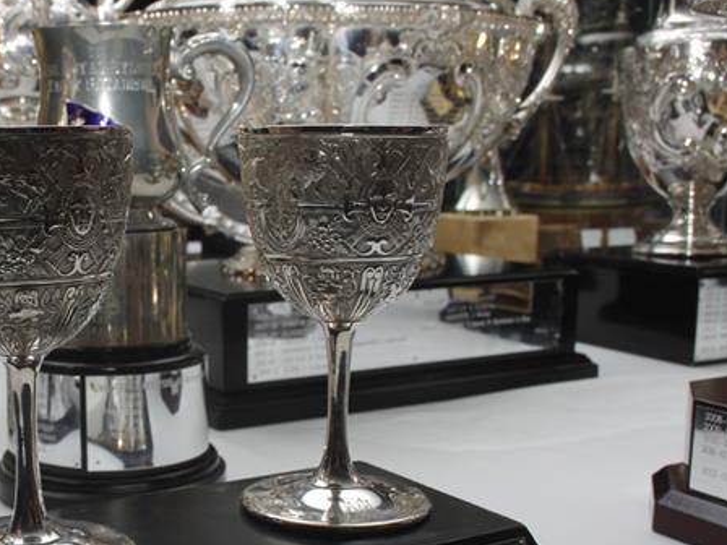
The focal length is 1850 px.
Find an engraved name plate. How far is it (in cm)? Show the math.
Position in the image: (391, 334)
Endpoints: (245, 347), (557, 325)
Apparent size = sqrt((557 - 245)^2 + (347 - 325)^2) = 313 px
Physical size ≈ 18.7 cm
Depth = focal length * physical size / apparent size = 1850 * 18.7 / 313 = 110.5 cm
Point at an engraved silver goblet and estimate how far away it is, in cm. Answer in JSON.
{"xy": [18, 308], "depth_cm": 57.2}
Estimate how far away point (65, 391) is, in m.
0.828
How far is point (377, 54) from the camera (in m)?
1.091
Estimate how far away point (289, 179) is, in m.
0.614
